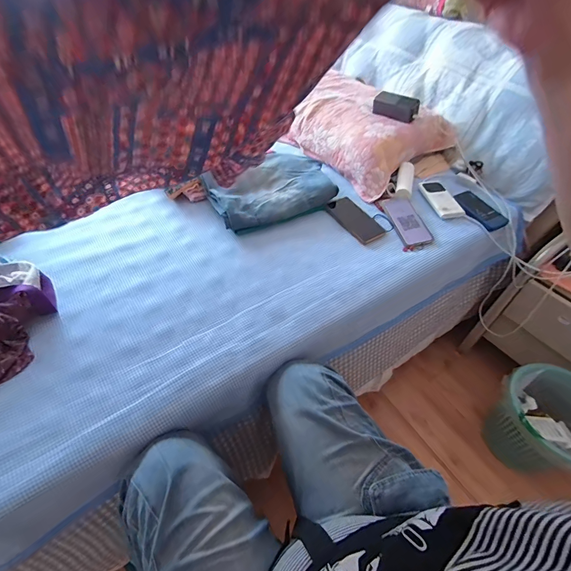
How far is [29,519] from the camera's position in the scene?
0.466 m

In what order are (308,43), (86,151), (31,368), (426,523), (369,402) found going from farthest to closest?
1. (369,402)
2. (31,368)
3. (86,151)
4. (308,43)
5. (426,523)

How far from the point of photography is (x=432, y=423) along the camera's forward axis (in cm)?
101.1

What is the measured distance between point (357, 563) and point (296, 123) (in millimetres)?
1112

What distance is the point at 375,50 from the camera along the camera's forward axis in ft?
3.983

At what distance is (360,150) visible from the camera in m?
0.918

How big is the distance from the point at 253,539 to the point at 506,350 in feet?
3.192

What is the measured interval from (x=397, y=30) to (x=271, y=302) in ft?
3.800

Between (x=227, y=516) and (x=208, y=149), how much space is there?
0.538 m

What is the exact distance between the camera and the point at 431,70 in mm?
1048

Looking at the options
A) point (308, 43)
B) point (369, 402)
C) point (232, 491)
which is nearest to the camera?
point (308, 43)

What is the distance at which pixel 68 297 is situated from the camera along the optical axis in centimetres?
65.9

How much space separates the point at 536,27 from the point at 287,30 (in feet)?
0.726

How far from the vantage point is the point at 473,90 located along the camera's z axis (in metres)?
0.970

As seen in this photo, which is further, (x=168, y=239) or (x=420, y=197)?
(x=420, y=197)

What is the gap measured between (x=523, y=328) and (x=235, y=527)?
3.062 ft

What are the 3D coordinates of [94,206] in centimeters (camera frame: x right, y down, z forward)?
(-31.0, -12.9, 52.5)

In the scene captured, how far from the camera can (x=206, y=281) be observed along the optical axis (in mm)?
716

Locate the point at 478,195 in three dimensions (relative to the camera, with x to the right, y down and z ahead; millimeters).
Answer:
(540, -251, 915)

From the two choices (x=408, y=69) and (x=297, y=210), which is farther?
(x=408, y=69)

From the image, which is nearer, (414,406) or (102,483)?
(102,483)

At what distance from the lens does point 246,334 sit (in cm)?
63.0

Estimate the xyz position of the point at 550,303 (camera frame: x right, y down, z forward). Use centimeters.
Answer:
(69.6, 4.8, 85.9)
